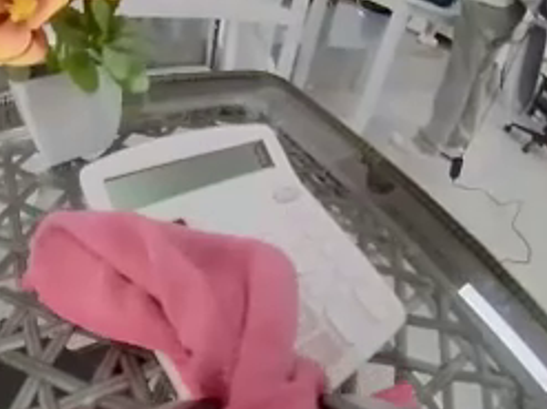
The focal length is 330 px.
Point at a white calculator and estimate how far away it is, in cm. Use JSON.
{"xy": [224, 177], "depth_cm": 18.1}
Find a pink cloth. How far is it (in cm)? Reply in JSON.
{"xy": [204, 299], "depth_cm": 11.2}
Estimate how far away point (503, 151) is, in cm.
222.8
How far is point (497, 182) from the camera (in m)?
1.858
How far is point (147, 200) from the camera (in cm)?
15.8
